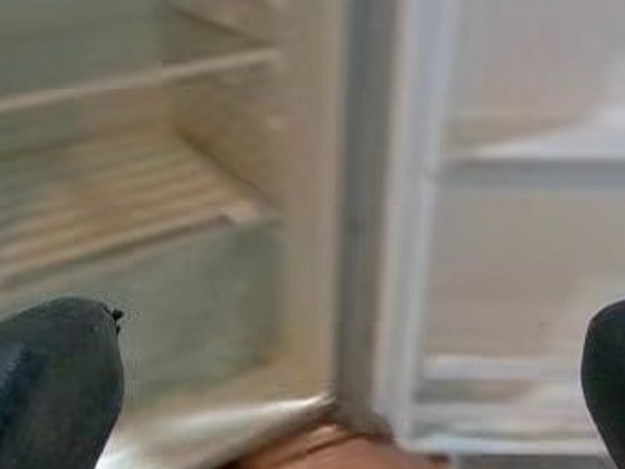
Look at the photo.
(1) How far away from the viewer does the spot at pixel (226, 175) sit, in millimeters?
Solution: around 832mm
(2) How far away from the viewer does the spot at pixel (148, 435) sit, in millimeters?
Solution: around 798mm
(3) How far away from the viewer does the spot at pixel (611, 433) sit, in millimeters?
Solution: around 93mm
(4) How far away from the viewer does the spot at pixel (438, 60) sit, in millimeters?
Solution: around 558mm
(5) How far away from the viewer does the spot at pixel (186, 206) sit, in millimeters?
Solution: around 768mm
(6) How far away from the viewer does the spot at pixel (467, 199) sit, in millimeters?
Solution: around 630mm
